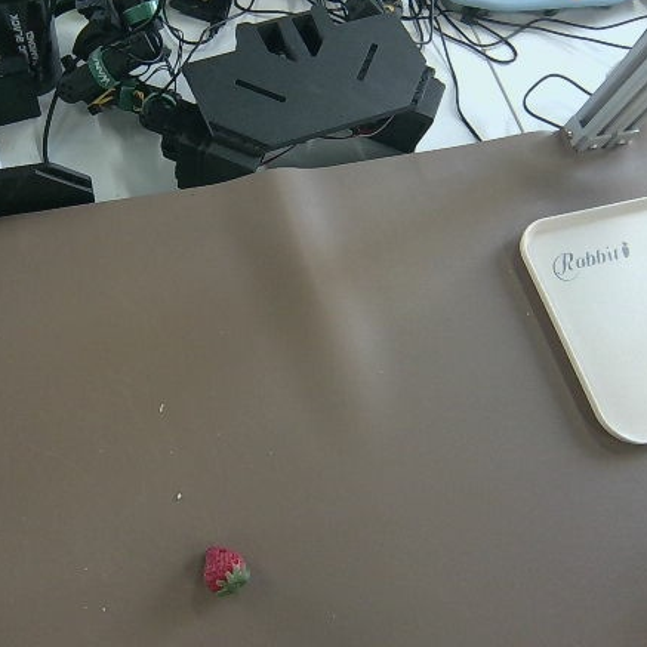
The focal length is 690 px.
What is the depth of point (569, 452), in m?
0.584
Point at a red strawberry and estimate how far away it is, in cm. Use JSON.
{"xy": [224, 566], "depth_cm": 49.7}
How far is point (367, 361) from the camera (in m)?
0.599
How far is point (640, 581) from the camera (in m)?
0.546
